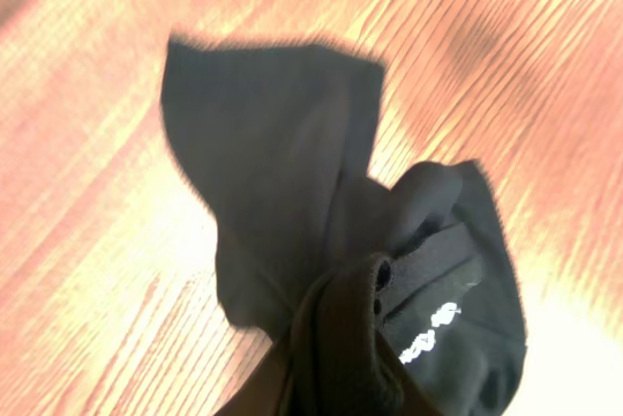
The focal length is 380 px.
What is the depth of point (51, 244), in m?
0.31
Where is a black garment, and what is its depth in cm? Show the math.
Position in the image: (312, 254)
Edges: (217, 250), (492, 198)
Size in pixels = √((492 - 217)² + (250 - 198)²) = 280 px
True size ≈ 25.2 cm
Distance from the camera = focal length × true size / size in pixels = 380 × 25.2 / 280 = 34.2 cm
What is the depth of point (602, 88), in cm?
37.8
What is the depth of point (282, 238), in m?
0.32
